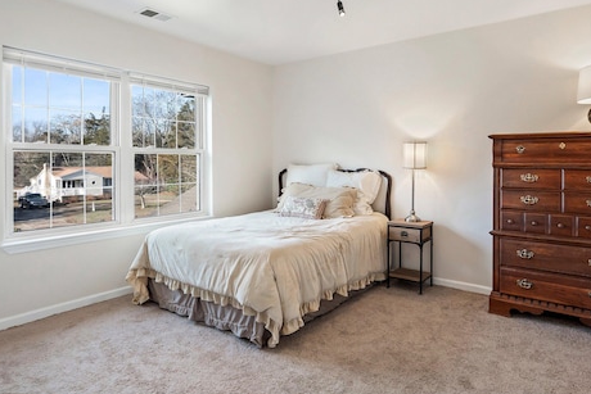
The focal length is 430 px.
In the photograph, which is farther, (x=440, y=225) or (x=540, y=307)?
(x=440, y=225)

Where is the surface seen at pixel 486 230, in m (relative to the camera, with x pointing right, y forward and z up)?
(1.72, 3.84, -0.30)

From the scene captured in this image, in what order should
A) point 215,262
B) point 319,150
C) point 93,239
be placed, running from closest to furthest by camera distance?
1. point 215,262
2. point 93,239
3. point 319,150

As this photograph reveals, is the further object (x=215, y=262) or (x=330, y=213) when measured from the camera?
(x=330, y=213)

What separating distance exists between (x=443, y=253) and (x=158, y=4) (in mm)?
3316

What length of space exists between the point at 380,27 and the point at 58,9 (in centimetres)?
268

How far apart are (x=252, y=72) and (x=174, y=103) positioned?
1.14 metres

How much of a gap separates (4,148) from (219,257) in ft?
5.86

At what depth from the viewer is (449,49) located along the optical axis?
13.1ft

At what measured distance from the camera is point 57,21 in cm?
337

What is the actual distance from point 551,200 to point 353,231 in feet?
4.91

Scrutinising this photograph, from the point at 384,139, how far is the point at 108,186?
272cm

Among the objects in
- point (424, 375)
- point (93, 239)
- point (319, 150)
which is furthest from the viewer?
point (319, 150)

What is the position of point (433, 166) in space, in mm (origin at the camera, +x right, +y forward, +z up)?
(1340, 4146, 299)

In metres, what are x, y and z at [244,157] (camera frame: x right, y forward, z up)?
(-0.59, 5.06, 0.47)

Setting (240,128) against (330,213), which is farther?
(240,128)

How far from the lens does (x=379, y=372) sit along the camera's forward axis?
2487mm

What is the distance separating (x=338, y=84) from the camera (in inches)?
188

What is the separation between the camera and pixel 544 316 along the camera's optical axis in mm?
3240

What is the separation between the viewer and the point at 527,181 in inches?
124

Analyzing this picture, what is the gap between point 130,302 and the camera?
12.2 ft

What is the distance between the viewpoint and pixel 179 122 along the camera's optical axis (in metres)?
4.47

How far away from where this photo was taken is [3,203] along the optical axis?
3.18 m
